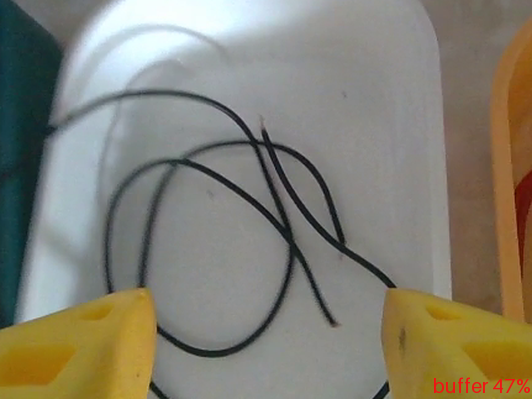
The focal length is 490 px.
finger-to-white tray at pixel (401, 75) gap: 6.1 inches
